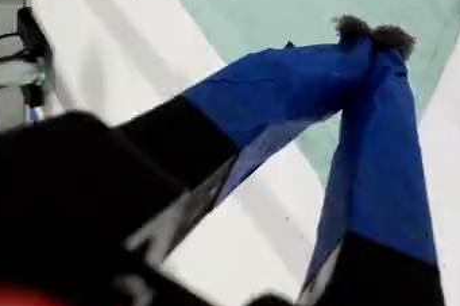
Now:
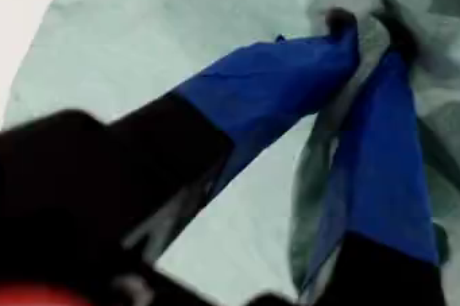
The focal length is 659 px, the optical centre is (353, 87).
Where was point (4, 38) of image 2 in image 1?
out of view
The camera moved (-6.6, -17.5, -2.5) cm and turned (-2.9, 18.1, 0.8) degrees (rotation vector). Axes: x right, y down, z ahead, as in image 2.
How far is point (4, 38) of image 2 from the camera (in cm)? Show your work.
Same point in image 1: out of view, so can't triangulate
Depth by eye ≈ 31.6 cm
